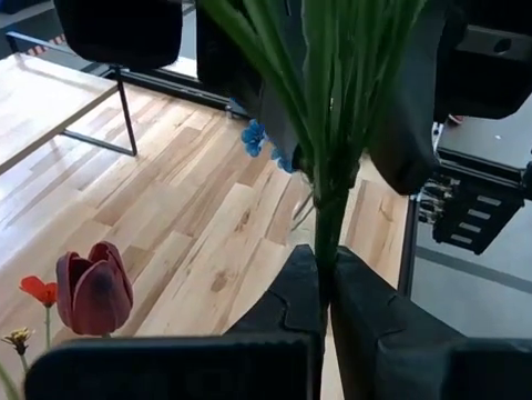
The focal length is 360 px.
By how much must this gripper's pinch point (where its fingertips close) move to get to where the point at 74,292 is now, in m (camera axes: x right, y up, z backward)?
(-0.110, -0.025, -0.071)

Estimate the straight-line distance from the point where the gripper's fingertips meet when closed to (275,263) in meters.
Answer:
0.447

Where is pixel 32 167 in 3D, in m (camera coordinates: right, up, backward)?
(-0.407, 0.057, -0.658)

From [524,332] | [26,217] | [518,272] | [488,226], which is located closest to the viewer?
[26,217]

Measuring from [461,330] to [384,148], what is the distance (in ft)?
5.228

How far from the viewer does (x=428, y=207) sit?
798mm

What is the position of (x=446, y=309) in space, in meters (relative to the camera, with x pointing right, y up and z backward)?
(0.760, -0.460, -1.446)

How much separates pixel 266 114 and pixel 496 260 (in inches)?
75.86

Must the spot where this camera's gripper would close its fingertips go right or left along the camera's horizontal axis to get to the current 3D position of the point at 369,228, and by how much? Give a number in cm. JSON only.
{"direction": "right", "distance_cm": 16.2}

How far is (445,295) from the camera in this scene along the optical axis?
148.9cm

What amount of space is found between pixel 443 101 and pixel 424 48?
0.224ft

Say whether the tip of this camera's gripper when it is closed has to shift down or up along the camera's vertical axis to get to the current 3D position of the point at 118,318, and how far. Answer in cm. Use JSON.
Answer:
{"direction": "down", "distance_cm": 4.1}

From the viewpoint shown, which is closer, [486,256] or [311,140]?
[311,140]

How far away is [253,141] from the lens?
34.2 cm

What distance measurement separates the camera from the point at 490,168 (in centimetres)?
71.9

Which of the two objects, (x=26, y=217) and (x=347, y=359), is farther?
(x=26, y=217)

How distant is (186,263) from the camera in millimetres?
539

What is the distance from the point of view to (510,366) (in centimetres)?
3.2

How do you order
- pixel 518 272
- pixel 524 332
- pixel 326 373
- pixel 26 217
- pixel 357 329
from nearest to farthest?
pixel 357 329 < pixel 326 373 < pixel 26 217 < pixel 524 332 < pixel 518 272

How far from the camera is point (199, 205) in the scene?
0.623 m

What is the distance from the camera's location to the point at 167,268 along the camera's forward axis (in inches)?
20.99

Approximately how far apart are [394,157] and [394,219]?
0.581 m

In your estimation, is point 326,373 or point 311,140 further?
point 326,373

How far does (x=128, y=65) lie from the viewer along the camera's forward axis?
0.470 ft

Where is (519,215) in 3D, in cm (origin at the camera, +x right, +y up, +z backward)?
(142.1, -8.3, -188.1)

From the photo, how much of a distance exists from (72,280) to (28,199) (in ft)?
1.688

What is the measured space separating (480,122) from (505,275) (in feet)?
4.440
